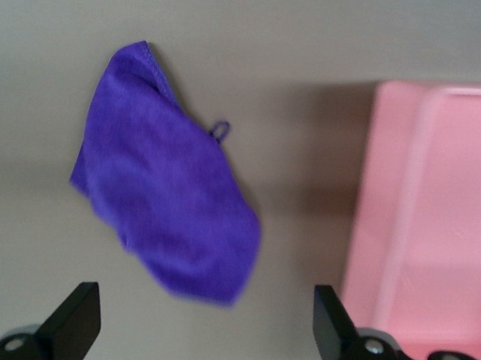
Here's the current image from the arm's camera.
(1) If I add a logo on one half, which half makes it overlap the part of the pink bin at <440, 271>, right or left?
Solution: Right
(2) Pushing the cloth at <153, 174> from its right side in the image, would it travel toward the middle or the edge of the photo?
Solution: The edge
